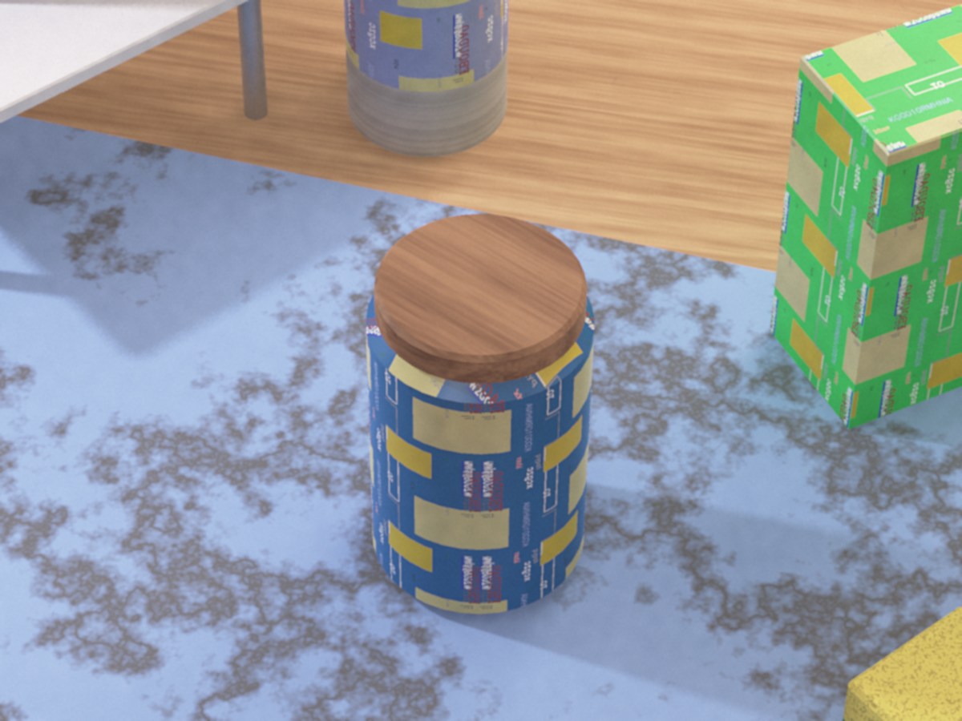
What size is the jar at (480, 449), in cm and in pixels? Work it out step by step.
Physical size ≈ 16.3 cm
Endpoints: (480, 214), (480, 613)
Size in the image = 613 - 214 = 399 px
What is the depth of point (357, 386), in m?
1.239
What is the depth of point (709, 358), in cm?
125.2
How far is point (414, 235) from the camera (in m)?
1.090
